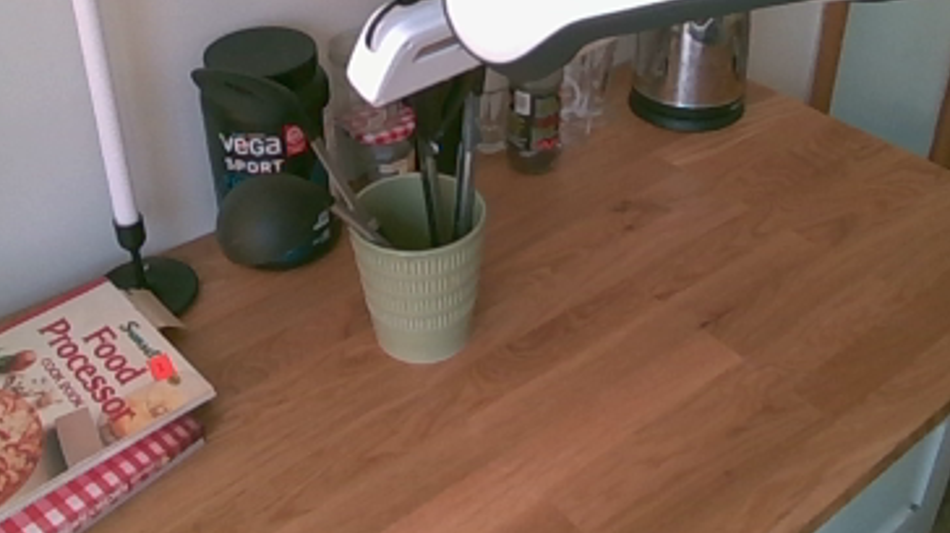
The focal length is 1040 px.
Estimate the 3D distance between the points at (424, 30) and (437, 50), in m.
0.04
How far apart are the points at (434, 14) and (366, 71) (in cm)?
6.5
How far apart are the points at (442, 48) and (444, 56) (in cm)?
0.8
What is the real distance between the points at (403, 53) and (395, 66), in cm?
1.2
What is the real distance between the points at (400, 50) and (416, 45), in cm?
1.4
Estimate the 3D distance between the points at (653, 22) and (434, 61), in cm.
26.3
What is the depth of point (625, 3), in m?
0.54
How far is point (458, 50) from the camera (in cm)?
78.0
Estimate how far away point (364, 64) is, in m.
0.75
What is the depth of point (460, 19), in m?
0.60
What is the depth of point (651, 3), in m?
0.53
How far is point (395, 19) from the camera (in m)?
0.72
